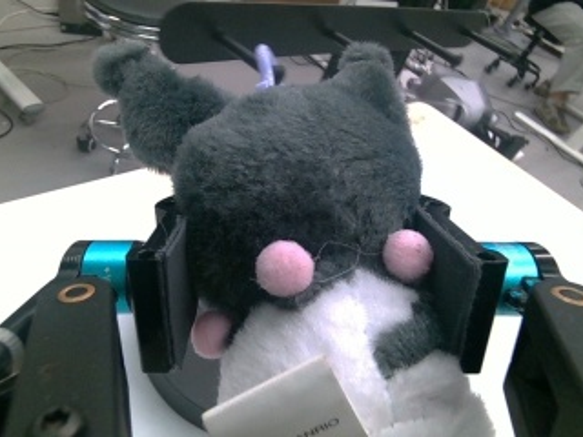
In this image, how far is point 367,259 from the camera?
8.8 centimetres

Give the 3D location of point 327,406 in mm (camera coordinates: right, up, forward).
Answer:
(6, -31, 66)

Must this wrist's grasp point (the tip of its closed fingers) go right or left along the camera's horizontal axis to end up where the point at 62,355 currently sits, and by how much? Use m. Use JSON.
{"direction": "left", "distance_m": 0.033}

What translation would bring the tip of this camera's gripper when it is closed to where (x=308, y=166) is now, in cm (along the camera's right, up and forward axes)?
(0.2, 1.9, -2.9)

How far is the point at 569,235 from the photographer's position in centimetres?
50.5

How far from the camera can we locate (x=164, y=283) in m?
0.07

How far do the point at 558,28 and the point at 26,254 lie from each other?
339.3 cm

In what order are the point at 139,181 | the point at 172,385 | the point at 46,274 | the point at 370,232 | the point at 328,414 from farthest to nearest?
the point at 139,181, the point at 46,274, the point at 172,385, the point at 370,232, the point at 328,414

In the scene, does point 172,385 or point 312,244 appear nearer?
point 312,244

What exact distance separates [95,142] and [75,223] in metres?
1.06

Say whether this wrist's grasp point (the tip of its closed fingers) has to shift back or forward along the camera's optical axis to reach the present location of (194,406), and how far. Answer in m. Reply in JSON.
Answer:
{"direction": "forward", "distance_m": 0.093}

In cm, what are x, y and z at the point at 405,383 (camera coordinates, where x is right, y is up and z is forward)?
(2.1, -3.1, 7.5)

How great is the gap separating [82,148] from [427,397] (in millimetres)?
1349

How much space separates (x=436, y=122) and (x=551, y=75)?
346.9cm

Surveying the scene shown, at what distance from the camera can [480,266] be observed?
7.5 centimetres

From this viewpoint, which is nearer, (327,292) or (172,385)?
(327,292)

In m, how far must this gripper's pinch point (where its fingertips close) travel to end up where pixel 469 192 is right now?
0.45

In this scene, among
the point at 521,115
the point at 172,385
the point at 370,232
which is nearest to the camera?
the point at 370,232

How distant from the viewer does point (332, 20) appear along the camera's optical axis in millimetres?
191

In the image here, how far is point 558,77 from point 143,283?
132.45 inches

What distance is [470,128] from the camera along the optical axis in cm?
190.3

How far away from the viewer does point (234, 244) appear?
85 mm

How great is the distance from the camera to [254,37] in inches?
6.57

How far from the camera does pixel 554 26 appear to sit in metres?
2.75

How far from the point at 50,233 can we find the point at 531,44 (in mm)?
3793

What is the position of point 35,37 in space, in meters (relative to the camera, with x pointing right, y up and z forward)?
(-1.074, 0.762, 1.572)
